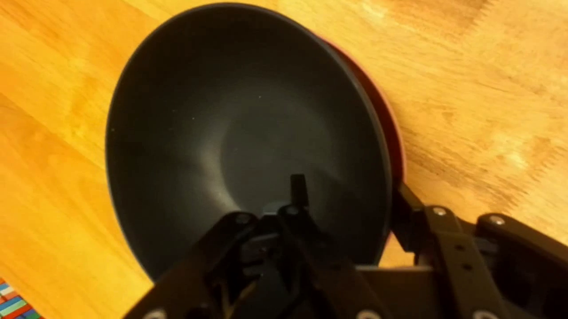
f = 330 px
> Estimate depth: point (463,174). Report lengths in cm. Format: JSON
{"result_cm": 21.7}
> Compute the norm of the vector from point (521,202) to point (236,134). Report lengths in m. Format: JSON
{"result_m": 0.190}
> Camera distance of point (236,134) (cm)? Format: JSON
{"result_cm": 22.4}
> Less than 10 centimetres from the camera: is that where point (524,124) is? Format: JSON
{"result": false}
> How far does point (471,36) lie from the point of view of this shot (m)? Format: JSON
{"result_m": 0.203}
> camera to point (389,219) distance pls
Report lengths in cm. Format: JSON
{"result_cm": 15.2}
